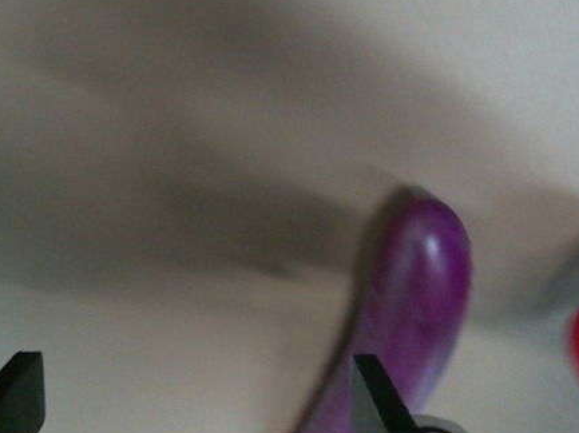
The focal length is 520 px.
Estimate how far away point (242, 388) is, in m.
0.25
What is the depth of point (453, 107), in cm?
18.9
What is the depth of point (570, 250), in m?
0.24
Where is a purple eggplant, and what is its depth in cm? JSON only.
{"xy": [412, 277], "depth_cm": 18.8}
